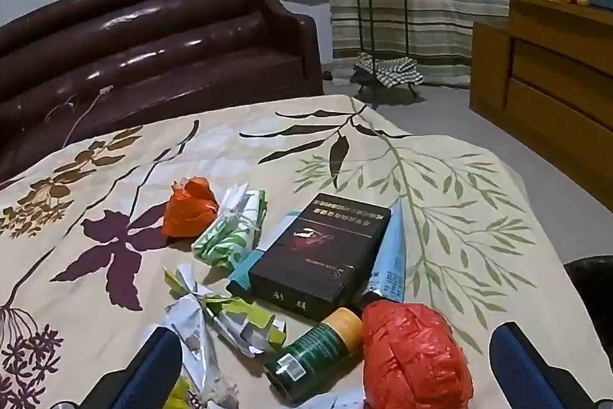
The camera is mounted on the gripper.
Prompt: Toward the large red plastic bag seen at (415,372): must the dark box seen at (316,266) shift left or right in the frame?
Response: Right

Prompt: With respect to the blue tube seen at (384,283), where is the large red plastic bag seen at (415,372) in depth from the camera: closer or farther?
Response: Closer

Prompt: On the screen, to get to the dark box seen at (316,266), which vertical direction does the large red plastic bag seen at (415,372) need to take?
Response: Up

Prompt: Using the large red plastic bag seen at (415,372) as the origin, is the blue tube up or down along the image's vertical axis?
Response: Up

